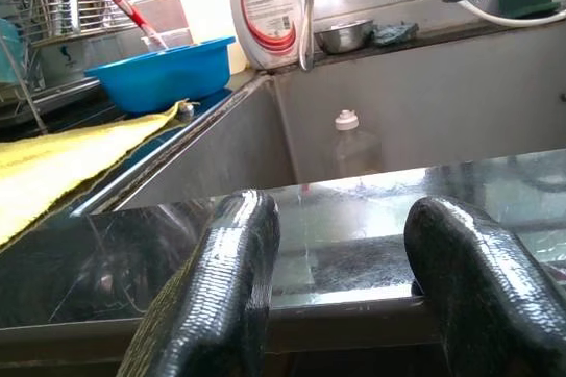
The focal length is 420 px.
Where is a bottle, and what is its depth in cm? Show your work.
Location: (267, 3)
Edges: (231, 5), (301, 0)
Apparent span = sqrt((301 - 231)^2 + (5 - 0)^2) = 70 px
Real span ≈ 9.1 cm
Distance = focal length * real span / apparent span = 420 * 9.1 / 70 = 54.6 cm
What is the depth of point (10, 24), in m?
0.483
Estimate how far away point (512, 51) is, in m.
0.528
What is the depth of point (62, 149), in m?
0.351
